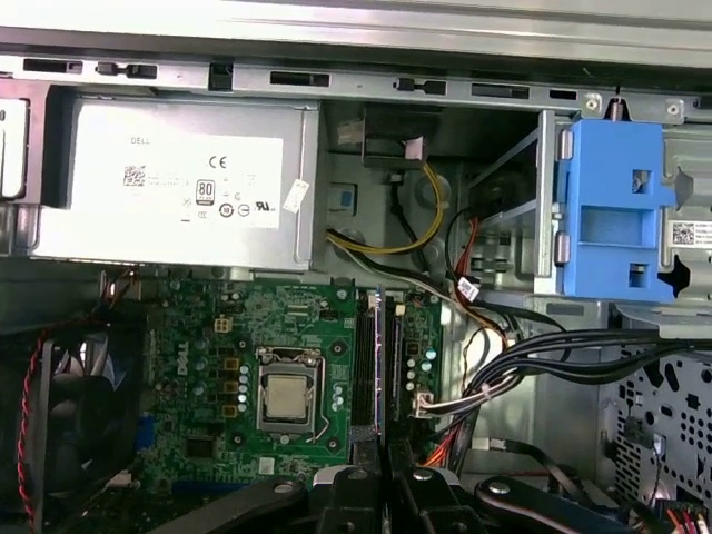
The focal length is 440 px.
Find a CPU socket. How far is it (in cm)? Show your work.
Position in the image: (287, 395)
Edge pixels: (286, 433), (290, 349)
Apparent size = sqrt((290 - 286)**2 + (433 - 349)**2) = 84 px
Real size ~ 6.5 cm
Depth = focal length * real size / apparent size = 440 * 6.5 / 84 = 34.0 cm
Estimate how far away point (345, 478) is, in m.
0.11
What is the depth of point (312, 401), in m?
0.34
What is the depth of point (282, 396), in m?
0.34
